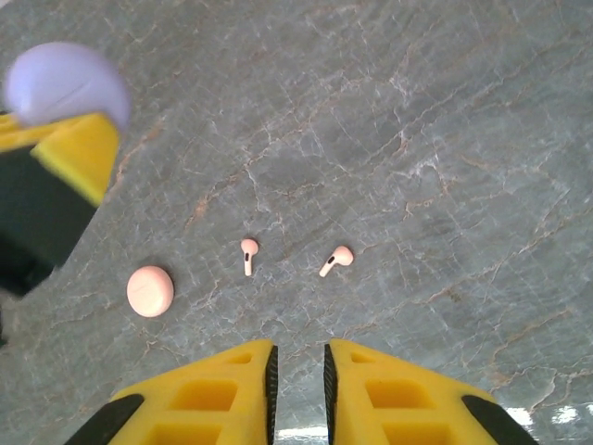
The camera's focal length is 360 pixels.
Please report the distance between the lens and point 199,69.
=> 35.6cm
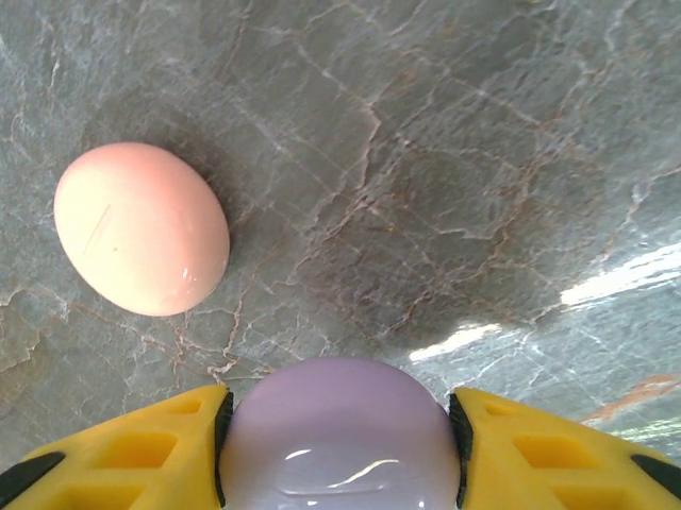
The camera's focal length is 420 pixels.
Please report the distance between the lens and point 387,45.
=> 8.8cm
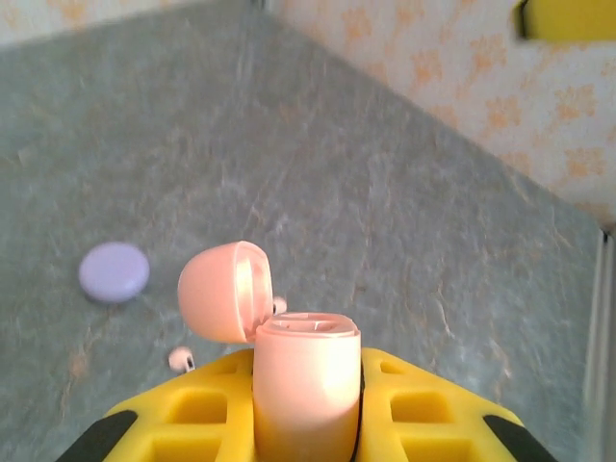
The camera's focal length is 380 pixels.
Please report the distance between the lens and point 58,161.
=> 35.0cm
